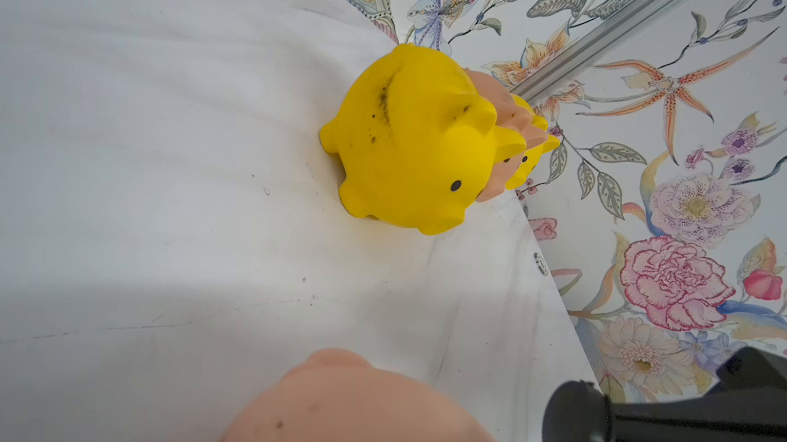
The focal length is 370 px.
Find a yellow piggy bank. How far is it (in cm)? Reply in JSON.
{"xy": [419, 144], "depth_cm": 20.8}
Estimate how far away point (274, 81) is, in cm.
25.4
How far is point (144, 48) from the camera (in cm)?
18.1
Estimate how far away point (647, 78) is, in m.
0.633
